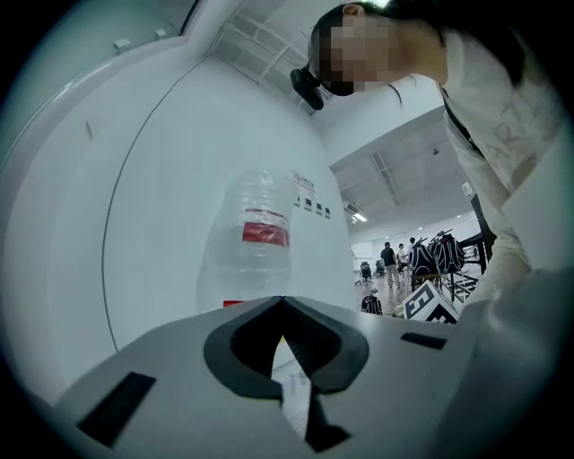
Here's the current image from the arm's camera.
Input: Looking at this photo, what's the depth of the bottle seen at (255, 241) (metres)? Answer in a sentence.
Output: In this image, the depth of the bottle seen at (255, 241) is roughly 0.37 metres.
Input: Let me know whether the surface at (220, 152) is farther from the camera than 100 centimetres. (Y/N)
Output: N.
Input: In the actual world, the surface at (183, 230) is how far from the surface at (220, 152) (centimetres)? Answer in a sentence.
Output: As the crow flies, the surface at (183, 230) to the surface at (220, 152) is 46 centimetres.
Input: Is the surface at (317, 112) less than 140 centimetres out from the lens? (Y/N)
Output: N.
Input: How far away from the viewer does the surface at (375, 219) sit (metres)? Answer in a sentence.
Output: Measured from the camera, the surface at (375, 219) is 5.70 metres away.
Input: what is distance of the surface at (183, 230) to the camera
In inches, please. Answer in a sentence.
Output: Along the camera's viewing axis, the surface at (183, 230) is 18 inches out.
